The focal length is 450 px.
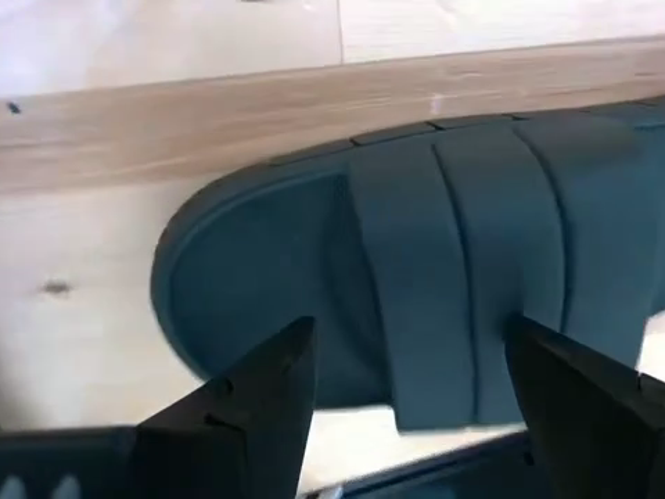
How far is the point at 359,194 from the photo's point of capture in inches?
4.44

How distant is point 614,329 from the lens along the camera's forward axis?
11.9 cm

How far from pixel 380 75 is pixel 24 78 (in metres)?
0.09

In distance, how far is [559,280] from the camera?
11.2 cm

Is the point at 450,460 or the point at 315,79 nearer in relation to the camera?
the point at 315,79

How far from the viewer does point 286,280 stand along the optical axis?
129 mm

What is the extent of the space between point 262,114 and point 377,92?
0.03 m

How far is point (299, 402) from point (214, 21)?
94 mm

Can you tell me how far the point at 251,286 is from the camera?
0.13 metres

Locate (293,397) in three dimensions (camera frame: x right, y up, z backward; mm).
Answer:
(-7, -26, -81)

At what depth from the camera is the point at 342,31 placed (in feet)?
0.40

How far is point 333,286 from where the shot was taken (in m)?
0.13

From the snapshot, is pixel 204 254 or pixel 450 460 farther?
pixel 450 460

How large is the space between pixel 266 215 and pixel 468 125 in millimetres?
64

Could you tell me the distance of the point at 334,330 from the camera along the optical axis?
135mm

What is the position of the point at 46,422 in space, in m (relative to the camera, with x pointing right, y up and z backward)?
(-0.102, -0.062, -0.168)

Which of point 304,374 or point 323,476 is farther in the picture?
point 323,476

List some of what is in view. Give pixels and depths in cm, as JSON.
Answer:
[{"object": "strap", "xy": [464, 264], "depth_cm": 10.9}]
